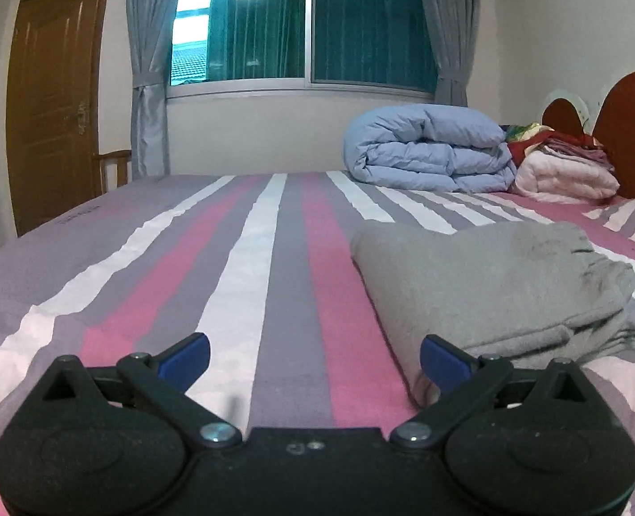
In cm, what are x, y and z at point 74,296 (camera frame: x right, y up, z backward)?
(-27.7, -4.4, -30.1)

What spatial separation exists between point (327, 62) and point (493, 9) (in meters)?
1.25

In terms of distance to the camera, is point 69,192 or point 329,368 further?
point 69,192

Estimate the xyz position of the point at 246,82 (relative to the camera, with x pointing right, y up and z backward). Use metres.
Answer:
(-0.388, 0.957, -1.594)

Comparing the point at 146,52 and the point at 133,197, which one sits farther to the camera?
the point at 146,52

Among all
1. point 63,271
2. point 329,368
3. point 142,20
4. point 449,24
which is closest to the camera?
point 329,368

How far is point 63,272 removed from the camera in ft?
1.17

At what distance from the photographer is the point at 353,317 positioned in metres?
0.28

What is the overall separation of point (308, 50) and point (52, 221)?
1578 millimetres

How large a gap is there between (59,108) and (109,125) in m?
0.39

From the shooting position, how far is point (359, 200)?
75.2 cm

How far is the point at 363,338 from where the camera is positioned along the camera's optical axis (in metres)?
0.25

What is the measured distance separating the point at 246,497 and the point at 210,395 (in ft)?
0.54

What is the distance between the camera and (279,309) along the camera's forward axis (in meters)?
0.30

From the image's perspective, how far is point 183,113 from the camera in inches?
61.76

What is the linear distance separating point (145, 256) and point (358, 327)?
0.33m

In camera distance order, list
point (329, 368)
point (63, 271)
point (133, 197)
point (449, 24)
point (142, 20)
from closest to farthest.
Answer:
point (329, 368), point (63, 271), point (133, 197), point (142, 20), point (449, 24)

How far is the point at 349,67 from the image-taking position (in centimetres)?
166.4

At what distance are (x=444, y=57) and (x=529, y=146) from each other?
3.314 ft

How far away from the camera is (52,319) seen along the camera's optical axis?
0.819 feet

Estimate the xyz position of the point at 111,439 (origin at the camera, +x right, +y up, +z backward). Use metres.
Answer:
(-0.041, -0.036, -0.049)

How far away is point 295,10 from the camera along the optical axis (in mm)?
1508

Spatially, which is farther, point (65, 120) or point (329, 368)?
point (65, 120)
